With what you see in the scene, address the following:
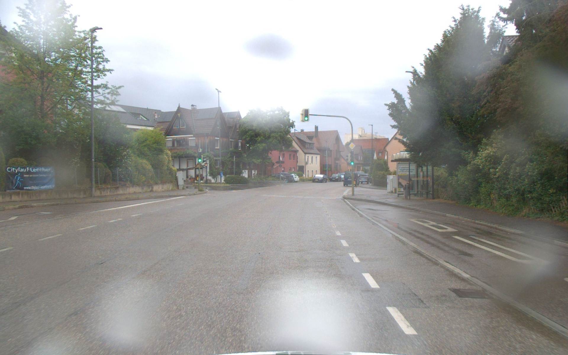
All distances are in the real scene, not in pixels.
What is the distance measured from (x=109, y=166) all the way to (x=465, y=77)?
2158 cm

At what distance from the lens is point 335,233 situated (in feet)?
43.3

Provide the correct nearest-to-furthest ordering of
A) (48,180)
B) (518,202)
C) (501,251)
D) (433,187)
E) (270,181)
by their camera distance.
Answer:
(501,251) < (518,202) < (48,180) < (433,187) < (270,181)

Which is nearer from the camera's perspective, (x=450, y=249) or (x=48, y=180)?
(x=450, y=249)

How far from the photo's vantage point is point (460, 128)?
21.7m

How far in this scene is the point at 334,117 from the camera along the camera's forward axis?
38.1 meters

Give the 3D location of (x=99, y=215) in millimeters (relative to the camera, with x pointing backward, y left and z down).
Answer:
(-16413, 6508, 1336)

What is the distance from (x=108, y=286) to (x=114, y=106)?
827 inches

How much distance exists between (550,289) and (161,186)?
3245 cm

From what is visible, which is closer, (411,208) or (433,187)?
(411,208)

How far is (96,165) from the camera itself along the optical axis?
27.2 metres

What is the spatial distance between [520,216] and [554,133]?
13.6ft

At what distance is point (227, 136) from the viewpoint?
6743cm

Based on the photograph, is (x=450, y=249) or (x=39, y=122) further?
(x=39, y=122)

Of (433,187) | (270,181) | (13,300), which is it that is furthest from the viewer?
(270,181)

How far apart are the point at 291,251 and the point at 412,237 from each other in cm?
377

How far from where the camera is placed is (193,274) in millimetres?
7536

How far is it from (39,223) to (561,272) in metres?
13.1

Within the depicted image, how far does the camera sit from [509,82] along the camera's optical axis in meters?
12.0

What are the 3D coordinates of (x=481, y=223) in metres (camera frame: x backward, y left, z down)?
(-14.94, -6.03, 1.44)

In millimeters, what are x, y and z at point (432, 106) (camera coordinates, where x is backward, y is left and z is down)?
(-21884, -6604, -2957)

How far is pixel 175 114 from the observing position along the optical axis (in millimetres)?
65110

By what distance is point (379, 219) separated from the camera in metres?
18.1
